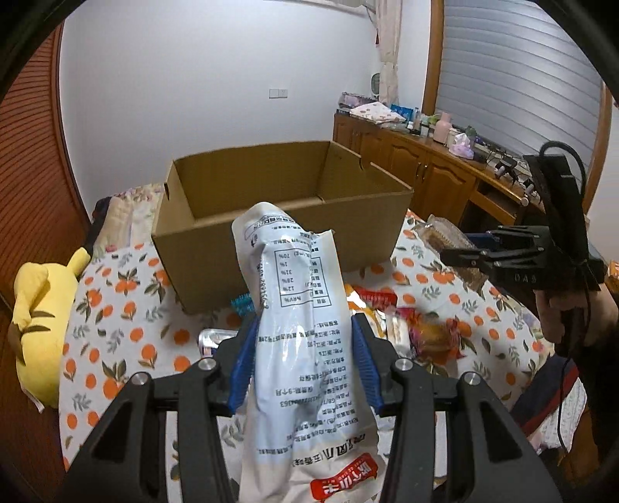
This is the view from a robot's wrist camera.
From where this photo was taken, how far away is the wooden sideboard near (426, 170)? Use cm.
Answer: Approx. 133.7 cm
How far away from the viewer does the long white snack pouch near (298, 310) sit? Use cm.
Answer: Approx. 10.3 cm
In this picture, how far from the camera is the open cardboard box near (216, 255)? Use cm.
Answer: Approx. 21.8 cm
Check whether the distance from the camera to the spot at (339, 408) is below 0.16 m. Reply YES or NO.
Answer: YES
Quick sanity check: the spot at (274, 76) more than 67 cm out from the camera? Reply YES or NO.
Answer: YES
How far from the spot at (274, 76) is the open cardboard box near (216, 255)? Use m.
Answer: Approx. 2.060 m
